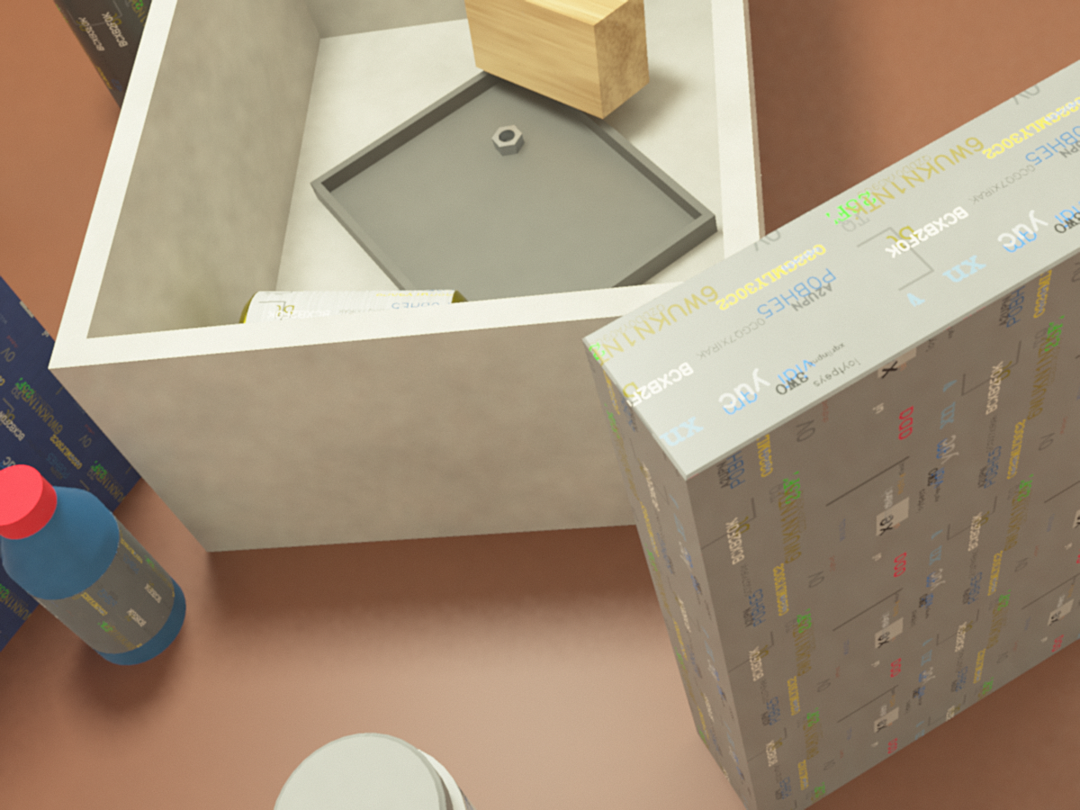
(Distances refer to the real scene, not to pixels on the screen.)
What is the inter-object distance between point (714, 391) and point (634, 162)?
1.534ft

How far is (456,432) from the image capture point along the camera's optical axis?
2.002ft

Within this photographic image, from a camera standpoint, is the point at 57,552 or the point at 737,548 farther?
the point at 57,552

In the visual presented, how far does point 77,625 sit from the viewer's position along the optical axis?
25.61 inches

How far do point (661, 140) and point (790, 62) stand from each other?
9.7cm

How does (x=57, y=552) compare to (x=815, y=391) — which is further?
(x=57, y=552)

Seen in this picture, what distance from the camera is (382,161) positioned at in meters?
0.843

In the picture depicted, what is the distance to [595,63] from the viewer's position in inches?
30.33

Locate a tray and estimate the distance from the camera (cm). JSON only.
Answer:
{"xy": [511, 205], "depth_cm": 80.2}

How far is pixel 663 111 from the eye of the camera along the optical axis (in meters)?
0.824

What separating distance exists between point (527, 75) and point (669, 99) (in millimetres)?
87

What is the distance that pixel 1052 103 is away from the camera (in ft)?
1.236

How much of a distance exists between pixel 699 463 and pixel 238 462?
0.352 m

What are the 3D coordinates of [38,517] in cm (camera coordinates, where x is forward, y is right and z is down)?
(59.6, -21.9, 4.9)

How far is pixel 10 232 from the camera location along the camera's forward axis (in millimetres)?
884

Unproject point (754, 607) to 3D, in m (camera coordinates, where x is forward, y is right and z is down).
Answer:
(0.409, 0.064, 0.061)

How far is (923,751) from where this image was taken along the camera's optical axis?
1.927ft

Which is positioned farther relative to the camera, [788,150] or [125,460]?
[788,150]
